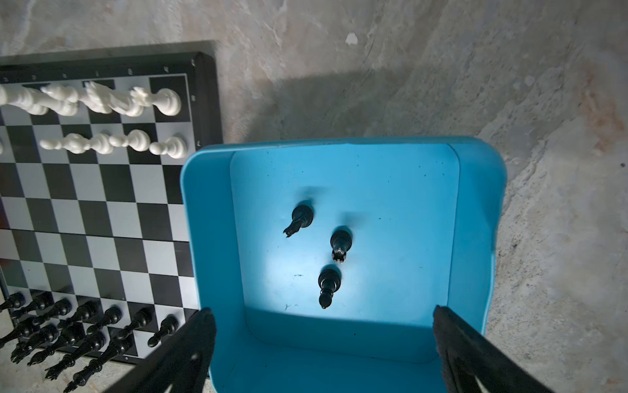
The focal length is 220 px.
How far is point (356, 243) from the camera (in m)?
0.186
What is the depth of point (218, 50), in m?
0.175
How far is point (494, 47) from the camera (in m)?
0.147
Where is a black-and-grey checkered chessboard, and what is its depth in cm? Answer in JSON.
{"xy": [95, 238], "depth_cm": 21.1}
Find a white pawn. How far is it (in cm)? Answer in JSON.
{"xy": [173, 148], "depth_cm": 16.9}
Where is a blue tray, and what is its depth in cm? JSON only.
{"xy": [415, 193], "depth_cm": 17.1}
